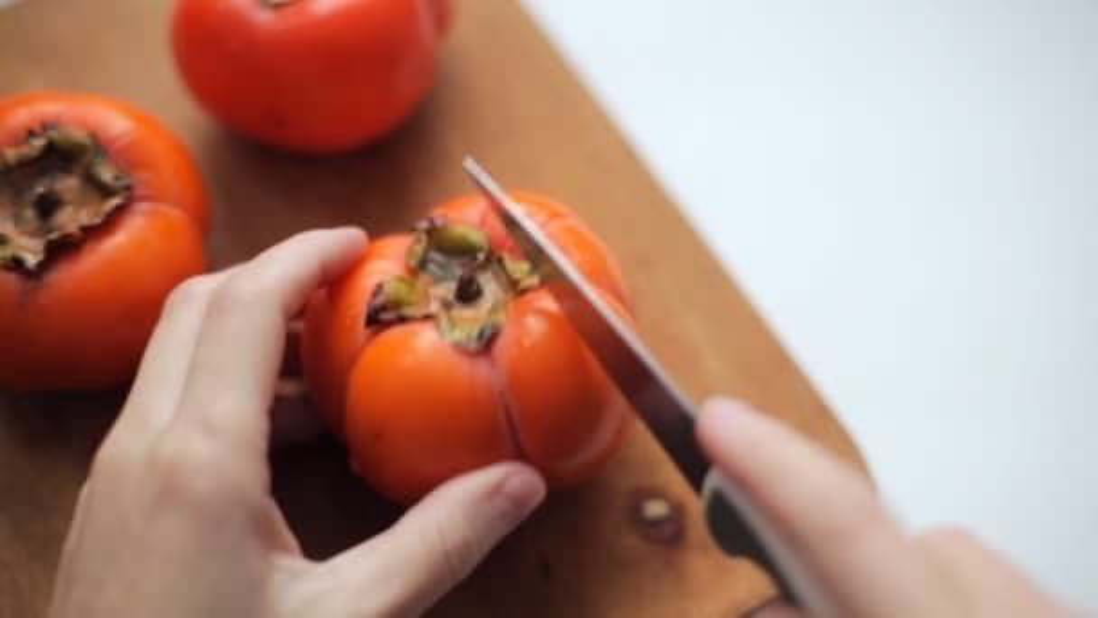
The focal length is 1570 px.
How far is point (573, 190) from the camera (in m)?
0.44
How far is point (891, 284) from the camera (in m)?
0.47
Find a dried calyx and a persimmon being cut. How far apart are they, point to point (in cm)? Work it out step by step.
Dried calyx: at (454, 284), depth ≈ 36.0 cm
Persimmon being cut: at (465, 353), depth ≈ 34.5 cm
Offset across the image ≈ 1.6 cm
Depth offset = 36.0 − 34.5 = 1.5 cm
Straight-line distance = √(offset across the image² + depth offset²) = √(1.6² + 1.5²) = 2.2 cm
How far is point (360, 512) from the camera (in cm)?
39.4
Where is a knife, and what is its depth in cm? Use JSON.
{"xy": [652, 400], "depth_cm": 33.6}
